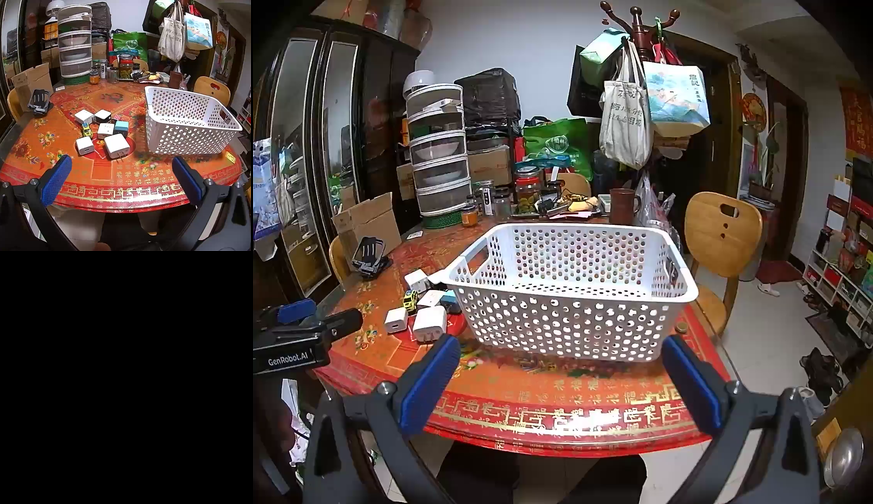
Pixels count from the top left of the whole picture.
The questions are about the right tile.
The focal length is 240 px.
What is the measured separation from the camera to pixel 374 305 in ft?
1.418

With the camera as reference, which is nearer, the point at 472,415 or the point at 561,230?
the point at 472,415

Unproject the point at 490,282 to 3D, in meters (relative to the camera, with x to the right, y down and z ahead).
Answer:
(-0.119, 0.030, 0.403)

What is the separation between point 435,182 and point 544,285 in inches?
27.46

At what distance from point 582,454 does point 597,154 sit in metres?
1.448

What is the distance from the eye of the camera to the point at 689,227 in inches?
39.76

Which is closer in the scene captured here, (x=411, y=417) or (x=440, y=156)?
(x=411, y=417)

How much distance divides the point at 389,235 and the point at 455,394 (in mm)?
690

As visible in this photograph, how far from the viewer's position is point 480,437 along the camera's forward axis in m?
0.215

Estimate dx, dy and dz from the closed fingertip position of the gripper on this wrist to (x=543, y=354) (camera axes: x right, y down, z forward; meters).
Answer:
(-0.023, 0.093, 0.200)

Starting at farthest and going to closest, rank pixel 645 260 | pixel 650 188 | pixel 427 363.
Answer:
pixel 650 188 > pixel 645 260 > pixel 427 363

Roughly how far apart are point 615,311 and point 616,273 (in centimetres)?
21.3

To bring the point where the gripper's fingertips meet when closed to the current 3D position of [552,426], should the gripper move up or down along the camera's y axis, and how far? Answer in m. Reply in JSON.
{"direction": "down", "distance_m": 0.149}

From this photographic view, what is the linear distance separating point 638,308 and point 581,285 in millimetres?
224

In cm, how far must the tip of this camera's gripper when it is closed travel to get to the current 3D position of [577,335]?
14.9

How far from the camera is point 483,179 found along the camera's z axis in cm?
123.1

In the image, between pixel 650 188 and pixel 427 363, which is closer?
pixel 427 363

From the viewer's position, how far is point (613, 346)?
270mm

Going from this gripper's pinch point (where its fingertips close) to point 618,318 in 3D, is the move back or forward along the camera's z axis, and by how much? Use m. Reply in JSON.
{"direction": "forward", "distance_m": 0.115}

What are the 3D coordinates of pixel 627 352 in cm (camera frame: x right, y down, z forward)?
(8.7, 10.9, 27.5)

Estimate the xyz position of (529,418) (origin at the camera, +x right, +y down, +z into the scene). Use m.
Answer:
(-0.034, 0.182, 0.240)

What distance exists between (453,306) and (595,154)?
1261 mm

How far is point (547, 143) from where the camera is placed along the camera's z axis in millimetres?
1251

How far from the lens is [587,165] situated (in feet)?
4.325

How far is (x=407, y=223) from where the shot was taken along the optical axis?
1.335 m

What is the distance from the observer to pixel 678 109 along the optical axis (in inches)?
27.88

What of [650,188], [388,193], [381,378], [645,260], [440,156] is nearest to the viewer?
[381,378]
